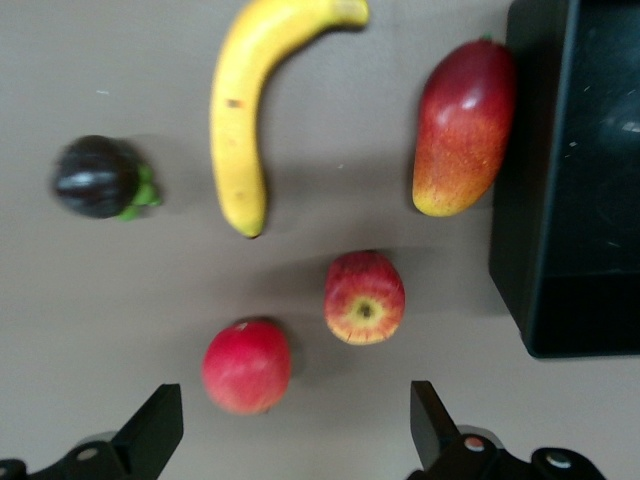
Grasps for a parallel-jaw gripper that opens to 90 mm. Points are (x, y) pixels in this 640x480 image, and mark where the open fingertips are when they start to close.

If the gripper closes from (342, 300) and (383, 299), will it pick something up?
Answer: No

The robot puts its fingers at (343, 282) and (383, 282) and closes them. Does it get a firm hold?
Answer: No

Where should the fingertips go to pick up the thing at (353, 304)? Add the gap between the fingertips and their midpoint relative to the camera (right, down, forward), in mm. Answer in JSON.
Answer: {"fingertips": [[311, 299], [415, 287]], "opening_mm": 86, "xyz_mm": [33, 40, 318]}

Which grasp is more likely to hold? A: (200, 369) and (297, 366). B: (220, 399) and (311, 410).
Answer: A

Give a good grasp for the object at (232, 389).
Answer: [[200, 348], [297, 378]]

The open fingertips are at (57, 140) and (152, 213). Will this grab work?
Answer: Yes

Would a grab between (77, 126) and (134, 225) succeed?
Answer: Yes

